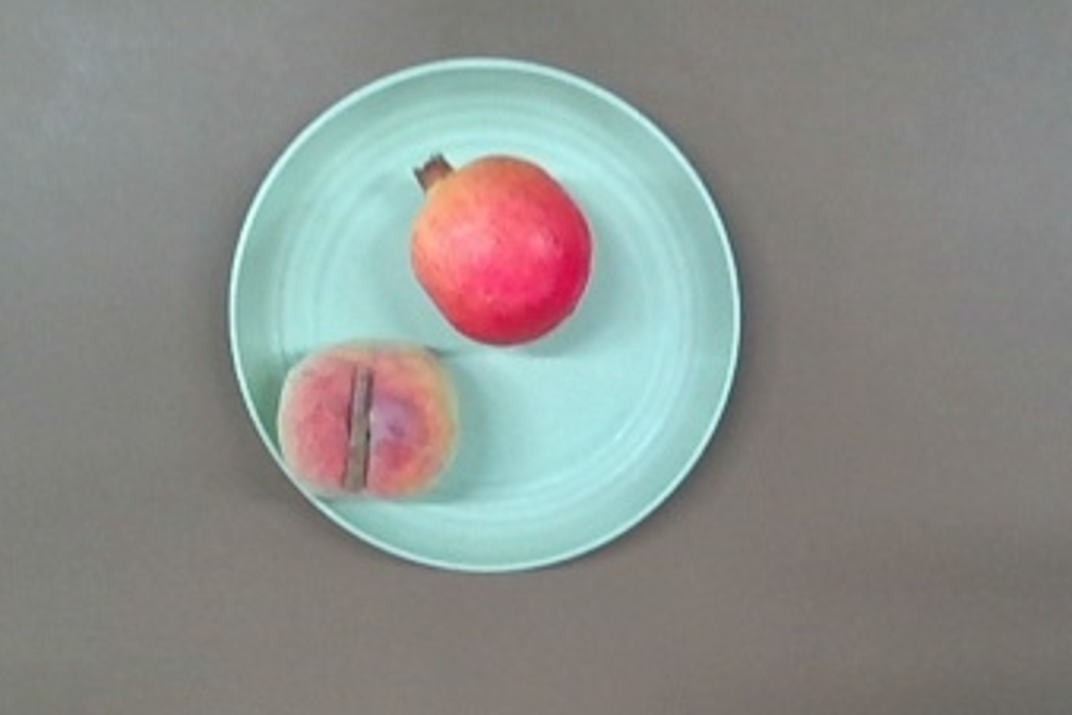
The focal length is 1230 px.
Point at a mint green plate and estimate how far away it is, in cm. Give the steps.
Location: (592, 422)
Endpoints: (485, 61), (485, 571)
Size in the image = 571 − 61 = 510 px
Physical size ≈ 22.5 cm
Depth = focal length × physical size ÷ size in the image = 1230 × 22.5 ÷ 510 = 54.3 cm
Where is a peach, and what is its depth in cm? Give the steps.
Location: (368, 409)
Endpoints: (279, 419), (456, 419)
Size in the image = 456 − 279 = 177 px
Physical size ≈ 7.3 cm
Depth = focal length × physical size ÷ size in the image = 1230 × 7.3 ÷ 177 = 50.7 cm
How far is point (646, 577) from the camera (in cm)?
58.5
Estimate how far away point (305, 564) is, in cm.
58.2
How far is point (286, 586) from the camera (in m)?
0.584
